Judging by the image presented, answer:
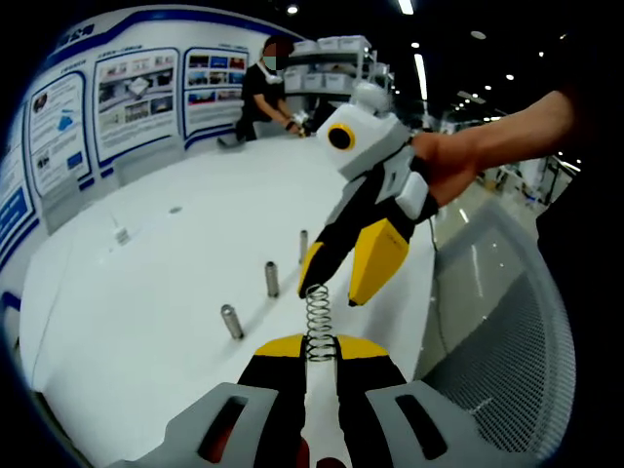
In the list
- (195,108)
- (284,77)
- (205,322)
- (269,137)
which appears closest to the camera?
(205,322)

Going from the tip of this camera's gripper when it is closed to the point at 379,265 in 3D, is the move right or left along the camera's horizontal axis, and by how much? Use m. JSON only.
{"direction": "right", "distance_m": 0.037}

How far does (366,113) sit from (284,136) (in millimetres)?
1515

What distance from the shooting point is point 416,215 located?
136 millimetres

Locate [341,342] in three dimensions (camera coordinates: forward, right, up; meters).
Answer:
(0.098, 0.014, -0.055)

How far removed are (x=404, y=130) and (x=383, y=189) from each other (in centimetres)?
7.4

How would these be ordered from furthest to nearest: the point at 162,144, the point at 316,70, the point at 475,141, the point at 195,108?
1. the point at 316,70
2. the point at 195,108
3. the point at 162,144
4. the point at 475,141

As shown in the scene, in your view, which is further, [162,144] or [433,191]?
[162,144]

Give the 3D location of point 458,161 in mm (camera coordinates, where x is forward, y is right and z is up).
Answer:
(165, 148, 80)

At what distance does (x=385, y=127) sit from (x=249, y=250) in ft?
0.951

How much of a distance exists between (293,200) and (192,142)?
83.26 inches

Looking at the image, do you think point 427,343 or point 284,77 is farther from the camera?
point 284,77

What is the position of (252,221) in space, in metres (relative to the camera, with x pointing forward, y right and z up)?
(0.425, -0.135, 0.035)

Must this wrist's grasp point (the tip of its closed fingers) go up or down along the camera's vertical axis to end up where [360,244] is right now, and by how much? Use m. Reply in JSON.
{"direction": "up", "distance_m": 0.055}

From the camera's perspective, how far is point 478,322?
200 mm

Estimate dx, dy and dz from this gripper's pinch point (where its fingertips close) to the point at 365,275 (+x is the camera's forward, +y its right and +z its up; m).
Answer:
(0.006, 0.027, 0.036)

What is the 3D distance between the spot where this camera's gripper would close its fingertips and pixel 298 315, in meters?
0.144

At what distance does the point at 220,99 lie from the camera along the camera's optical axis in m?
1.875

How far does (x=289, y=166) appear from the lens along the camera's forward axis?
0.780 metres

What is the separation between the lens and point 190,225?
400 millimetres

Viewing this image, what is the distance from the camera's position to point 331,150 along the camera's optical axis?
0.608ft

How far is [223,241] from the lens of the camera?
364mm

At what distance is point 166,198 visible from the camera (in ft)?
1.697

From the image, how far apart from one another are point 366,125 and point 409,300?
0.245 meters

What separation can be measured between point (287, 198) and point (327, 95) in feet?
7.735

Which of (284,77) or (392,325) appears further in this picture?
(284,77)

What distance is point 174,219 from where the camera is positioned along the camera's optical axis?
41.7cm
